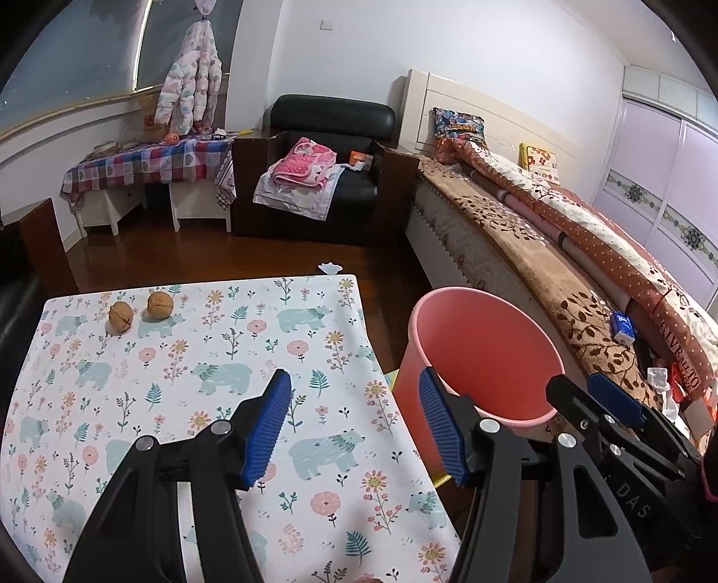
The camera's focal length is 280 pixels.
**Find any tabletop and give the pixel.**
<135, 404>

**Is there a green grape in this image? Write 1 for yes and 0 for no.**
0

